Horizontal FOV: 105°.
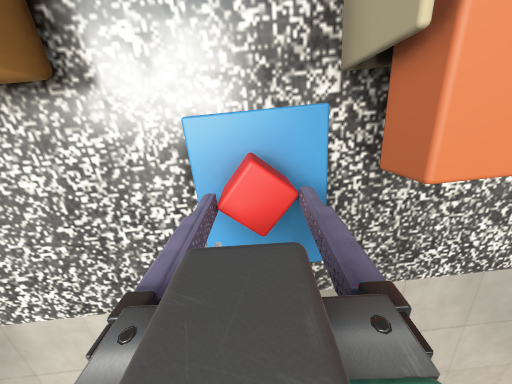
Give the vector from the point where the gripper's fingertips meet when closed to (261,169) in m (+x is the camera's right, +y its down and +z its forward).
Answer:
(0.003, -0.023, -0.021)

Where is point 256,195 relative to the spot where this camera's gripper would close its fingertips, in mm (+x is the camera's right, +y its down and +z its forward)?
(-1, -3, -15)

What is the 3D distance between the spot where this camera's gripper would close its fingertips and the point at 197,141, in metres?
0.081

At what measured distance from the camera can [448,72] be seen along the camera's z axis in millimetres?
104

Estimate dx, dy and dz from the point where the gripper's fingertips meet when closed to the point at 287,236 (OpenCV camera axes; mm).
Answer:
(35, 46, 57)

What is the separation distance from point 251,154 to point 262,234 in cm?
7.1

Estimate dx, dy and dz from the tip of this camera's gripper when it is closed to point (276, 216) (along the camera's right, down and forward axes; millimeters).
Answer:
(15, 14, -8)

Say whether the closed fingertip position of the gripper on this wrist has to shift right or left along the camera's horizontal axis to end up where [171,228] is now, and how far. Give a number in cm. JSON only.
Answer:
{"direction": "left", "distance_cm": 9.9}

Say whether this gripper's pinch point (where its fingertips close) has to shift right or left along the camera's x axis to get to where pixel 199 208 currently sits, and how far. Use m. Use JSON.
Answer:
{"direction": "left", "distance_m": 0.043}

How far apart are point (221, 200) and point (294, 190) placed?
5.9 centimetres

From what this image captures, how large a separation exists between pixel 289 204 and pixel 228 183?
0.197 feet

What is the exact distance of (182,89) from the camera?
0.179 meters

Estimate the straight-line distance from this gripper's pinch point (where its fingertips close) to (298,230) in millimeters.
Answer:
82

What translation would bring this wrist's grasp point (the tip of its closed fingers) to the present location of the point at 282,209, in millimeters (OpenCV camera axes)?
(20, 8, -10)

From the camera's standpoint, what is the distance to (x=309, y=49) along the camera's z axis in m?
0.173

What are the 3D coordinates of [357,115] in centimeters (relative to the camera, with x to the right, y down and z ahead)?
(10.1, -7.6, 19.3)

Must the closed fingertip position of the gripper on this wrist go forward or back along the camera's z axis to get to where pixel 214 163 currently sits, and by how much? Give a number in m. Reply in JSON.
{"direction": "forward", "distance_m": 0.026}

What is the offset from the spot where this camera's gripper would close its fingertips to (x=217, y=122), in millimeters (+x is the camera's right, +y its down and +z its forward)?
(-38, -71, 13)

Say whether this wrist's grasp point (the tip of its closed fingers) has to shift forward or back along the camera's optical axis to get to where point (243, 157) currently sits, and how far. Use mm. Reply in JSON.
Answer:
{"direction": "forward", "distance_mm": 25}

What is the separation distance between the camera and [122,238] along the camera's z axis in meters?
0.225
